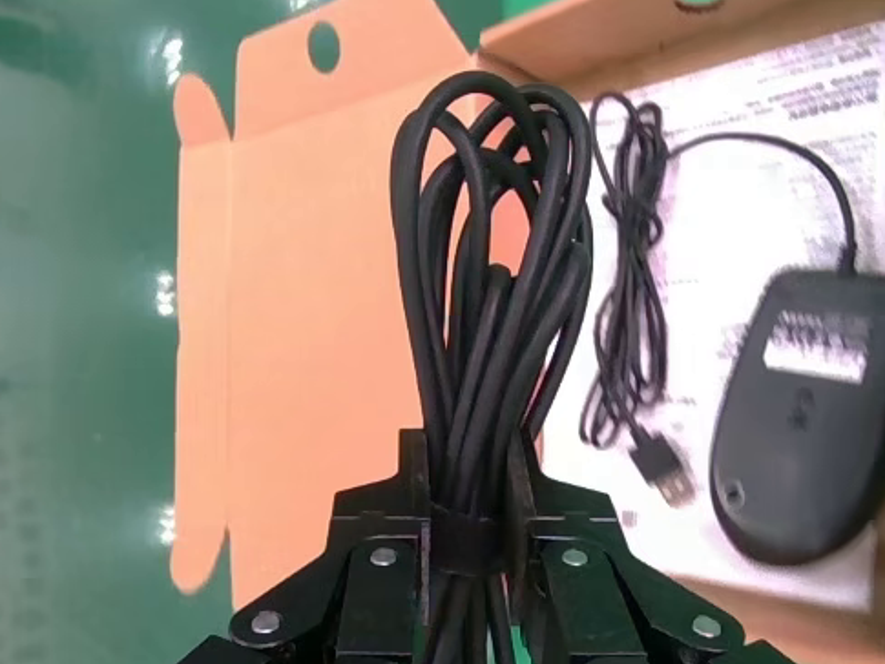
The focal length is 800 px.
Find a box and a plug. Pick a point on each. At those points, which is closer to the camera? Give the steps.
Box: pixel (294, 349), depth ≈ 42.8 cm
Plug: pixel (655, 455), depth ≈ 32.5 cm
Comparison: 32.5 < 42.8
Closer: plug
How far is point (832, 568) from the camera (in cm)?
28.0
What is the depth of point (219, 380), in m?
0.475
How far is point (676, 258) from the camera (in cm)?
31.3
